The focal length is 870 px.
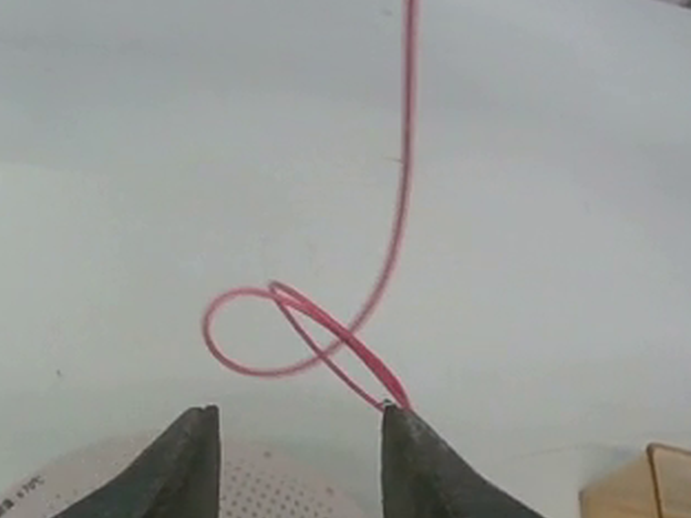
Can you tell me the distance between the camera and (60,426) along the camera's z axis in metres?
0.393

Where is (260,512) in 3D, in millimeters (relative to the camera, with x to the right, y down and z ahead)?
(-34, 102, 339)

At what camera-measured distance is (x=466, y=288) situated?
21.19 inches

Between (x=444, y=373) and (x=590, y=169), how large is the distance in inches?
9.26

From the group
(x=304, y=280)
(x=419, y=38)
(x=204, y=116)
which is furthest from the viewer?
(x=419, y=38)

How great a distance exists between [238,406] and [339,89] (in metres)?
0.249

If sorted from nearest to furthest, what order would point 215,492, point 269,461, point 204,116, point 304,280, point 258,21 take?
point 215,492
point 269,461
point 304,280
point 204,116
point 258,21

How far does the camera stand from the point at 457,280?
53.9cm

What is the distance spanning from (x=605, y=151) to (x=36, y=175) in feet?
1.366

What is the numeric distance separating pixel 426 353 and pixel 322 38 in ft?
0.795

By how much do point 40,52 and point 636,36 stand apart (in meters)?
0.506

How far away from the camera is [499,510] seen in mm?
96

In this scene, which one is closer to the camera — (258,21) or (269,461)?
(269,461)

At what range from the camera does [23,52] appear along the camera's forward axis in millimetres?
505

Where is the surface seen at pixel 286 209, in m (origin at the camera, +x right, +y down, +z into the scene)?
(-0.035, -0.029, 0.517)

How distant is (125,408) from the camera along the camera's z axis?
1.347ft

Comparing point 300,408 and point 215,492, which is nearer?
point 215,492

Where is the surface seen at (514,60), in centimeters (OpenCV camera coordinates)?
(12.9, -15.1, 68.4)

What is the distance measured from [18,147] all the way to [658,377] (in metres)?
0.414

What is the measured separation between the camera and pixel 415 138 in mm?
593

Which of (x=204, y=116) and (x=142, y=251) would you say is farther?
(x=204, y=116)

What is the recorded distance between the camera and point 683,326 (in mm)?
596

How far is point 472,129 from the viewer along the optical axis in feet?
2.036
